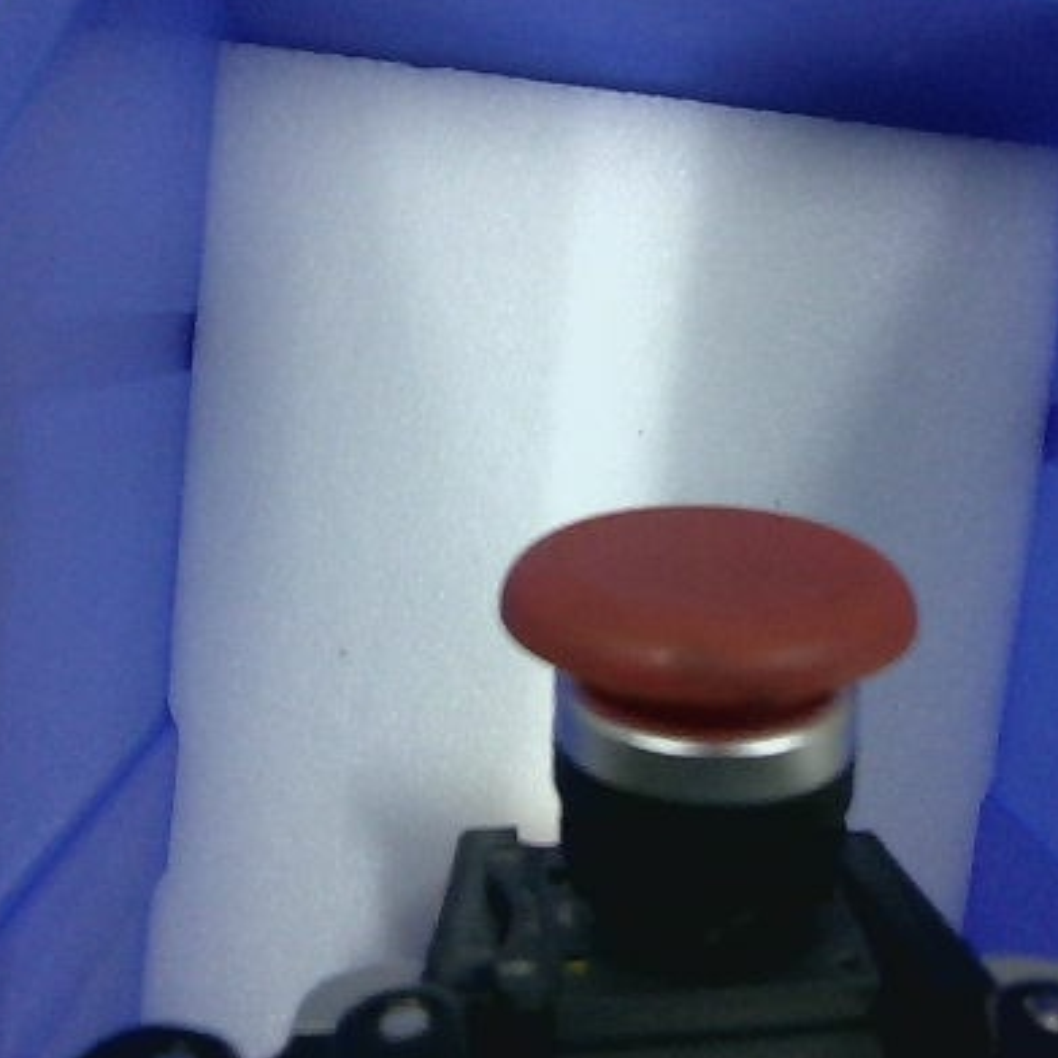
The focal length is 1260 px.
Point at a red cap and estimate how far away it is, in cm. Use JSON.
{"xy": [702, 621], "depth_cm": 12.7}
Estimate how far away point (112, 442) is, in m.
0.21
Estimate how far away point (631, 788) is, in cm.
12.6
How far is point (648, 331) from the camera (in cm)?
25.6
